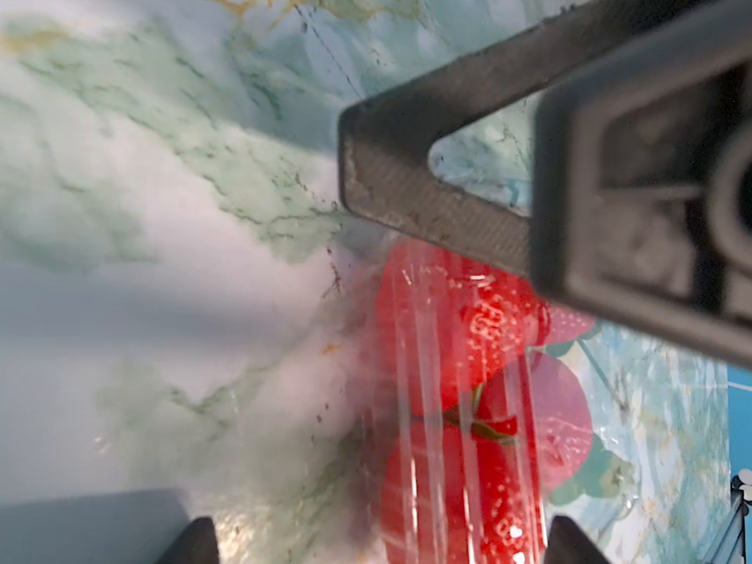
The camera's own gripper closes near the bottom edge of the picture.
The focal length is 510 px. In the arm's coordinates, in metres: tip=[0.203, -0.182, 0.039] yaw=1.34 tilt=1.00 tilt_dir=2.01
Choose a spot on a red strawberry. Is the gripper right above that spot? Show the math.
Red strawberry: pixel (462, 521)
Where the gripper would land: (278, 509)
Offset right in the image ≈ 0.026 m
Offset up in the image ≈ -0.003 m
Image right, in the arm's axes = (cos(yaw), sin(yaw)) = (cos(1.34), sin(1.34)) = (0.229, 0.973)
Image up, in the arm's axes = (-sin(yaw), cos(yaw)) = (-0.973, 0.229)
Move = offset right × image right + offset up × image up = 0.026 × (0.229, 0.973) + (-0.003) × (-0.973, 0.229) = (0.009, 0.025) m
Target = tip + move = (0.203, -0.182) + (0.009, 0.025) = (0.212, -0.157) m
Distance to move = √(0.009² + 0.025²) = 0.027 m
Lined up (within 0.02 m)? 0.027 ≥ 0.02, so no
